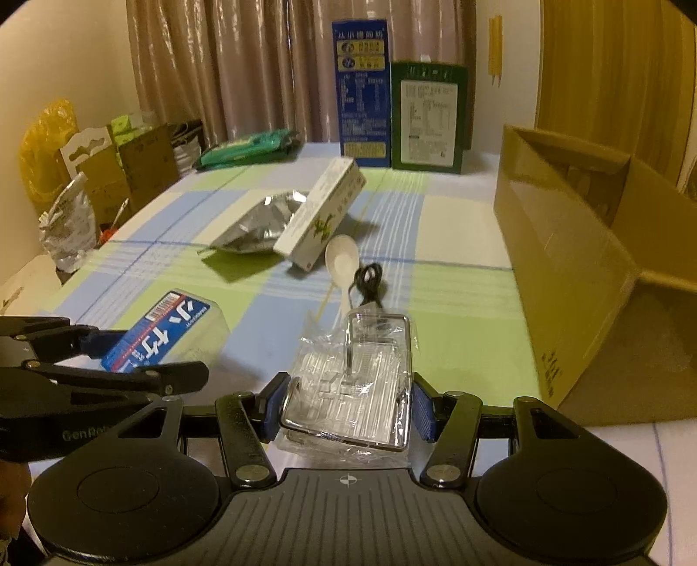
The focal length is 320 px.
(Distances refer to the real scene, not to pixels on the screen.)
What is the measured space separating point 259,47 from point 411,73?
48.07 inches

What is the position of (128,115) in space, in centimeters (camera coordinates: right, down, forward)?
(-95.7, -81.9, 101.4)

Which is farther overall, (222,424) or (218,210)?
(218,210)

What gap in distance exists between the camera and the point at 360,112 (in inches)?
19.32

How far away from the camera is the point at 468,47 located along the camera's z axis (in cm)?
101.6

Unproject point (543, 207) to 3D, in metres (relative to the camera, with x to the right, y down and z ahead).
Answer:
(0.159, -0.077, 0.223)

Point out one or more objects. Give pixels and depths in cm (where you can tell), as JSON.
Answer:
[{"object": "open cardboard box", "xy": [579, 244], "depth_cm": 15.9}, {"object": "clear plastic package", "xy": [348, 379]}]

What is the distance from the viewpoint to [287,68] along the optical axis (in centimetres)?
119.9

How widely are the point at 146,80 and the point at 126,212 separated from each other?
103.7 cm

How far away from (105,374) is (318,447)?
0.10 metres

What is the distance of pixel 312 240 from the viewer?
32.6cm

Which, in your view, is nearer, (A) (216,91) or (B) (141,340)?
(B) (141,340)

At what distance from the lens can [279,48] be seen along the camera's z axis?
3.719 ft

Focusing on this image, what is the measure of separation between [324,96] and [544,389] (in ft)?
4.93

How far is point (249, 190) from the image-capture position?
20.43 inches

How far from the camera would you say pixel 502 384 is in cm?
21.7

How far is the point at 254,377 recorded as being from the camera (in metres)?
0.24

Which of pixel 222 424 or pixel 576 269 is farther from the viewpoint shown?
pixel 576 269
